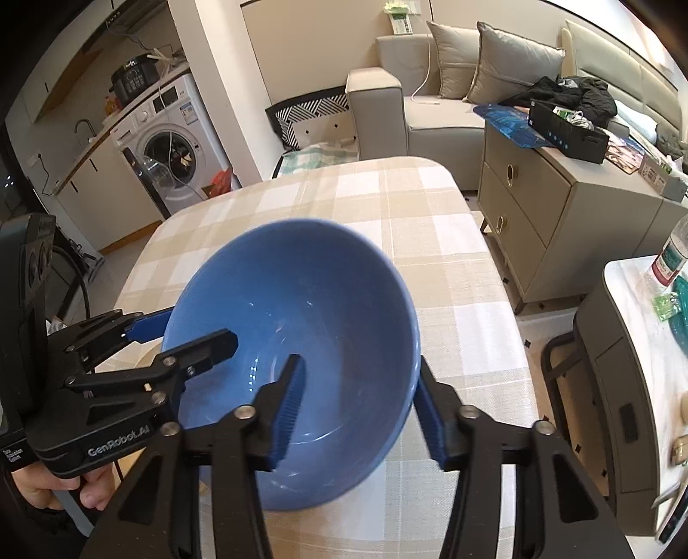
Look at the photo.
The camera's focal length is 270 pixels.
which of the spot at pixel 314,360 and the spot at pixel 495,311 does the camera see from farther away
spot at pixel 495,311
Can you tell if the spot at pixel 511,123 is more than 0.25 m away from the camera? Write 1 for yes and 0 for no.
1
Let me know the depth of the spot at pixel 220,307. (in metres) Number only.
0.166
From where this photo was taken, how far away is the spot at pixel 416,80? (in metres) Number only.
1.015
